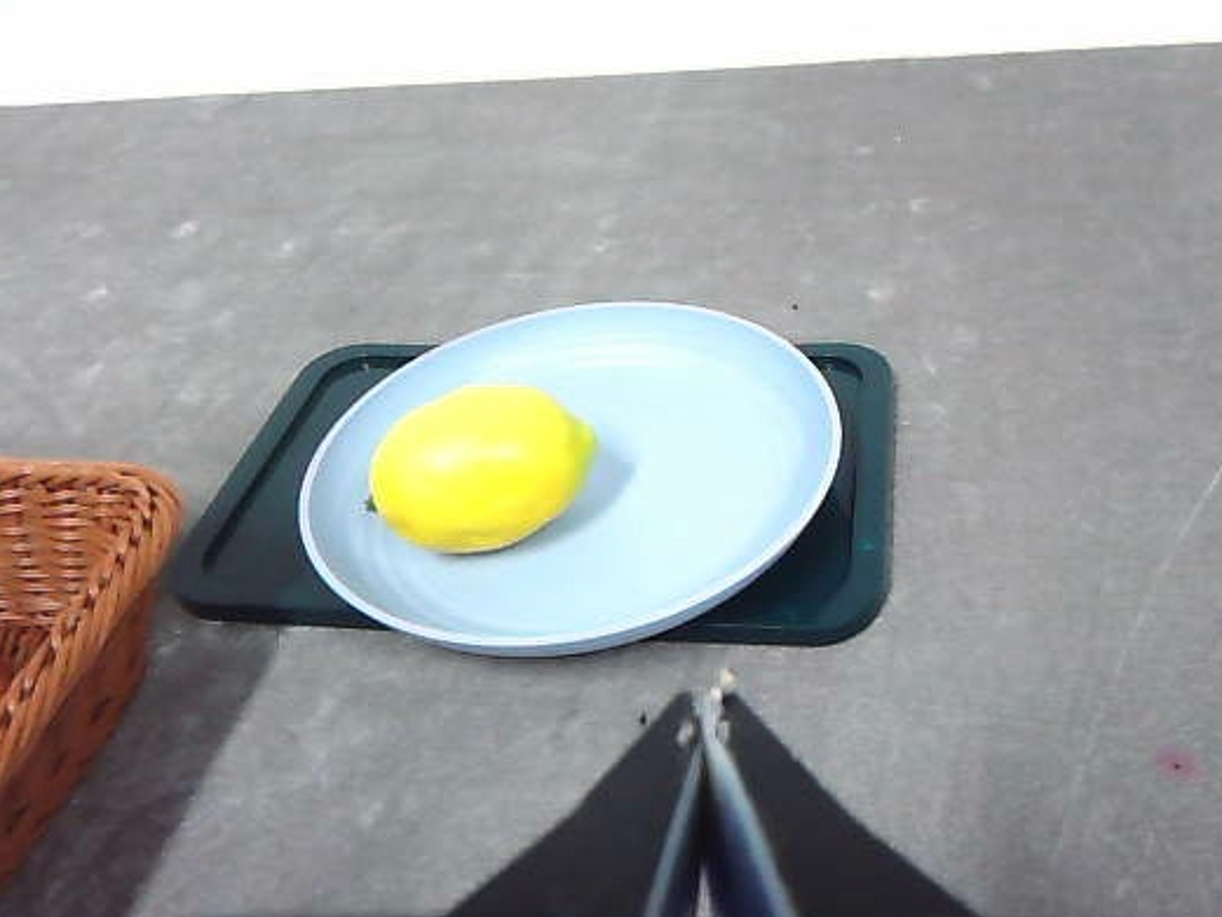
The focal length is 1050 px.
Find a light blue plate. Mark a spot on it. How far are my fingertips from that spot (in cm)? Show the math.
Where the fingertips would meet: at (714, 769), depth ~ 12.3 cm
Light blue plate: at (711, 413), depth ~ 42.7 cm
Ahead = object depth - fingertip depth = 42.7 - 12.3 = 30.4 cm
Right of the fingertips ~ 0.1 cm
Down from the fingertips ~ -7.1 cm
Straight-line distance = sqrt(ahead**2 + right**2 + down**2) = sqrt(30.4**2 + 0.1**2 + (-7.1)**2) = 31.2 cm
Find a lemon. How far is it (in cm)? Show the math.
Location: (481, 465)
Edge pixels: (371, 469), (589, 469)
Span in pixels = 589 - 371 = 218 px
Physical span ~ 7.4 cm
Depth = focal length * physical span / span in pixels = 1050 * 7.4 / 218 = 35.6 cm
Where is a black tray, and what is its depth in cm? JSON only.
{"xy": [242, 566], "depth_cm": 40.6}
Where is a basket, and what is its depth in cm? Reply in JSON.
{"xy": [59, 547], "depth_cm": 37.6}
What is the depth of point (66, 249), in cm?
63.4
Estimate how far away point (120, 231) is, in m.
0.644
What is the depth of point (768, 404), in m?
0.418
